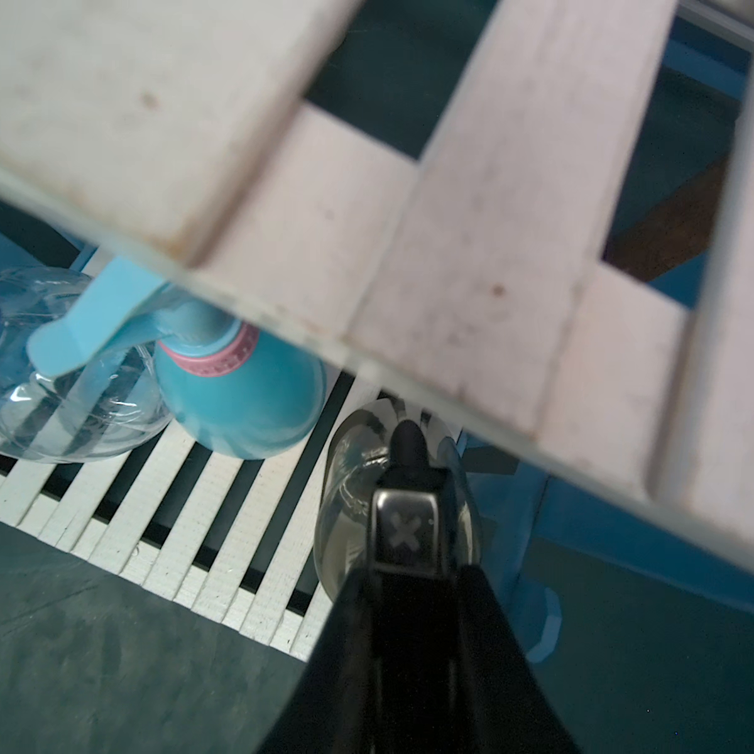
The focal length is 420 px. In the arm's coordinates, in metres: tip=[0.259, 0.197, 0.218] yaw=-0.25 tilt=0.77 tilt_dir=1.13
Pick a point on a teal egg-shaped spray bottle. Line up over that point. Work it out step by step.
Teal egg-shaped spray bottle: pixel (242, 386)
Where the gripper would land: (403, 607)
Error right in the picture ~ -0.052 m
Error up in the picture ~ 0.061 m
Picture right, in the arm's axes = (cos(yaw), sin(yaw)) = (cos(-0.25), sin(-0.25)) = (0.969, -0.247)
Picture up, in the arm's axes = (-sin(yaw), cos(yaw)) = (0.247, 0.969)
Move = error right * picture right + error up * picture up = -0.052 * (0.969, -0.247) + 0.061 * (0.247, 0.969) = (-0.035, 0.072) m
Goal = tip + move = (0.259, 0.197) + (-0.035, 0.072) = (0.224, 0.269) m
Length of the move = sqrt((-0.035)**2 + 0.072**2) = 0.080 m
Lined up to begin with (within 0.02 m)? 0.080 >= 0.02, so no
